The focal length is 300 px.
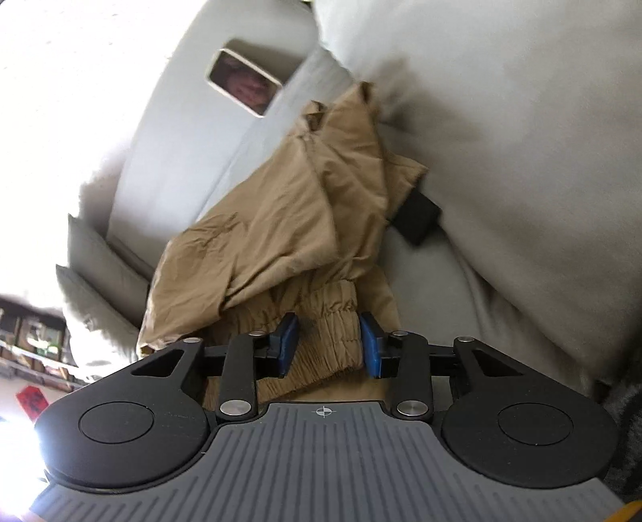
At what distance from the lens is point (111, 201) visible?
75.5cm

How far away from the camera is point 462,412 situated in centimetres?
5.5

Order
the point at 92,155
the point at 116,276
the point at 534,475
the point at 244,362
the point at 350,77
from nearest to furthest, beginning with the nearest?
1. the point at 534,475
2. the point at 244,362
3. the point at 350,77
4. the point at 92,155
5. the point at 116,276

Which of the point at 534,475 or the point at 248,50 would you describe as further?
the point at 248,50

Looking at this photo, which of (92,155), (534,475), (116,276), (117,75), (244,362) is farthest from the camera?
(116,276)

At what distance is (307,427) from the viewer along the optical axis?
5.4 cm

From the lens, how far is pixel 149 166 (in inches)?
23.74

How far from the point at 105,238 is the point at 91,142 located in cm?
37.3

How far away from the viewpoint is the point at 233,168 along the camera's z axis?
0.58 meters

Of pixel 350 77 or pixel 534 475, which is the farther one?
pixel 350 77

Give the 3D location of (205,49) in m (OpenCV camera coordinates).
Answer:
(-0.231, -0.388, 0.420)

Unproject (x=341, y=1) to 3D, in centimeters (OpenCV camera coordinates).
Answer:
(1.7, -37.5, 31.5)

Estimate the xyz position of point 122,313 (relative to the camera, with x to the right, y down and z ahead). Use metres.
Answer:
(-0.703, 0.187, 0.832)

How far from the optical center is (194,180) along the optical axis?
61.8cm

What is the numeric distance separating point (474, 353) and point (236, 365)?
7.0cm

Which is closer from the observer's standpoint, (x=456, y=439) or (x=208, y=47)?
(x=456, y=439)

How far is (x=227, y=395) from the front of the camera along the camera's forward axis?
6.2cm

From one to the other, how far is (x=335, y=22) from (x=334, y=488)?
49.6cm

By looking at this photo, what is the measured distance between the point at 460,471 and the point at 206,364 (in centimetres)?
7.4

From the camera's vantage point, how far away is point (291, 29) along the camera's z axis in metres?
0.39

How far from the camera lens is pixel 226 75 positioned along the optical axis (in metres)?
0.45

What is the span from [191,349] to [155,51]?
69.9cm

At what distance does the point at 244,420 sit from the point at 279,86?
51.9 cm
